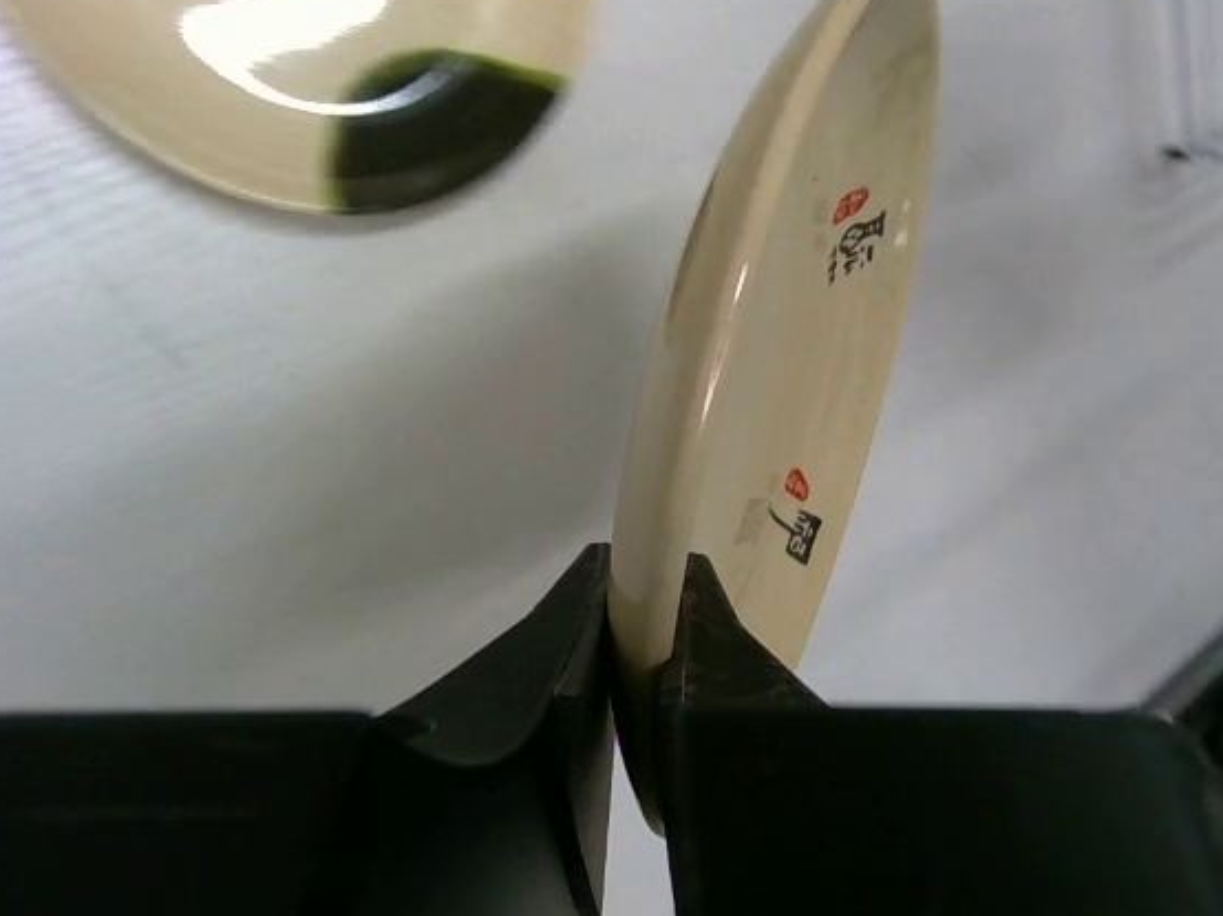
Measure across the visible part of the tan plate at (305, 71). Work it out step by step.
True size ≈ 13.5 cm
Edge pixels: (51, 72), (572, 72)
Size in pixels = 572 − 51 = 521 px
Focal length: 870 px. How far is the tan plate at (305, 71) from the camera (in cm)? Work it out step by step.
Depth = focal length × true size / size in pixels = 870 × 13.5 / 521 = 22.5 cm
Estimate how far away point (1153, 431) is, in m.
0.46
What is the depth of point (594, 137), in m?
0.28
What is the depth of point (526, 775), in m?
0.07
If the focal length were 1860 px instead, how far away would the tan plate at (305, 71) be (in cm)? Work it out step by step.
Depth = focal length × true size / size in pixels = 1860 × 13.5 / 521 = 48.2 cm
